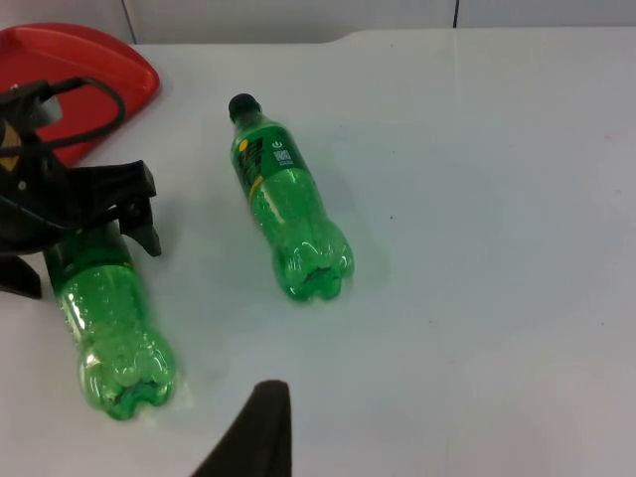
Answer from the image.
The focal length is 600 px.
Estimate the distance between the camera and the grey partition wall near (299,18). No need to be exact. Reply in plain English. Depth: 73 cm.
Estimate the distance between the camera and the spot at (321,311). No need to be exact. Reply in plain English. Depth: 47 cm.
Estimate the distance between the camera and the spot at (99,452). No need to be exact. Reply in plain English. Depth: 40 cm.
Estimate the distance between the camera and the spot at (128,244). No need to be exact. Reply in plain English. Depth: 52 cm.
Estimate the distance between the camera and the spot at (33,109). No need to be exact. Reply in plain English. Depth: 36 cm.
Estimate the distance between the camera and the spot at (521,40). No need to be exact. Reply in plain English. Depth: 69 cm.
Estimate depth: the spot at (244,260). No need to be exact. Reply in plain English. 50 cm from the camera.
